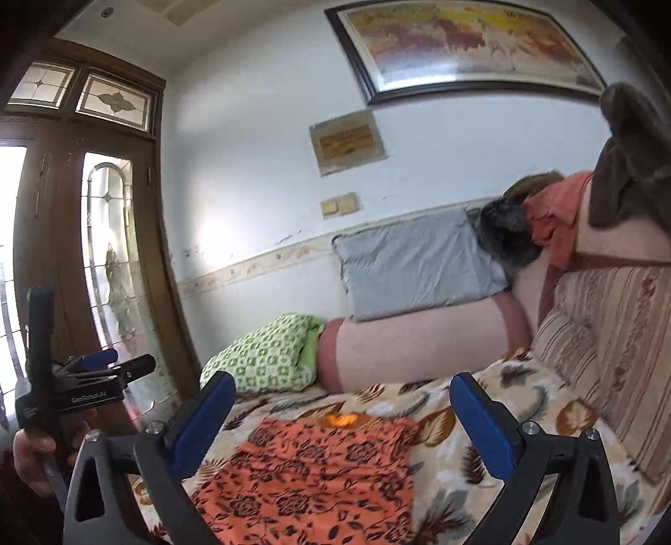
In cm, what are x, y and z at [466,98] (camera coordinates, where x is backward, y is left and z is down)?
(-88.1, -62.2, -97.6)

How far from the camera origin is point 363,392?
0.85 meters

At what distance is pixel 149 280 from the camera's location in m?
1.13

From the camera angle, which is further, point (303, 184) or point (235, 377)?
point (303, 184)

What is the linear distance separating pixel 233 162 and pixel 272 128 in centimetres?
28.8

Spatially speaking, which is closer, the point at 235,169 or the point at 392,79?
the point at 392,79

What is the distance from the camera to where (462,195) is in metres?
1.00

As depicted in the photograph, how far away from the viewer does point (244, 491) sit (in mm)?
417

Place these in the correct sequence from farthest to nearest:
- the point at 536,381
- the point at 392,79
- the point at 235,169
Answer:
the point at 235,169, the point at 392,79, the point at 536,381

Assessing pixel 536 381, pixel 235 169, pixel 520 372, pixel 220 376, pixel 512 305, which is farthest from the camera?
pixel 235 169

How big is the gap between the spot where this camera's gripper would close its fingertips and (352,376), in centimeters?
81.1

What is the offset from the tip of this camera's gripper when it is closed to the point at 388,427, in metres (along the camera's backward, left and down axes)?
(-0.460, -0.123, 0.302)

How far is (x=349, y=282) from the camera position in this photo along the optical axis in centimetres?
104.5

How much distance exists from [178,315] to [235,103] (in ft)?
4.34

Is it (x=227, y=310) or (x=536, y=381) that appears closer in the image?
(x=536, y=381)

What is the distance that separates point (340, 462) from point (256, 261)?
1046mm

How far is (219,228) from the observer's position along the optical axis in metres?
1.29

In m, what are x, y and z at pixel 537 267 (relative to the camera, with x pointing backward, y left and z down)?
(-0.767, -0.748, -0.106)

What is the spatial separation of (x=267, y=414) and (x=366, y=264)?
0.68 meters

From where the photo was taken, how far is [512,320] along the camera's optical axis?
0.78m

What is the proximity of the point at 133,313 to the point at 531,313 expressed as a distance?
1787 mm

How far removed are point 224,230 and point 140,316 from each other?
66.2 cm

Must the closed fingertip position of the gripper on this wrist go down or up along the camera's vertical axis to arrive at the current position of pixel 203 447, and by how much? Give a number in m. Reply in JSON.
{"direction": "down", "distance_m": 0.020}

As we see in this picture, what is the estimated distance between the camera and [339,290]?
118.9cm

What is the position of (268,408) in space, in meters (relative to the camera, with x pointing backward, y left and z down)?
(-0.817, 0.254, 0.398)

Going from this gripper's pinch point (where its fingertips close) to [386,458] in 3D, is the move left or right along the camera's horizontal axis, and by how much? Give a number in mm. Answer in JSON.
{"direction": "right", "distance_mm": 101}

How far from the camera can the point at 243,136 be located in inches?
45.91
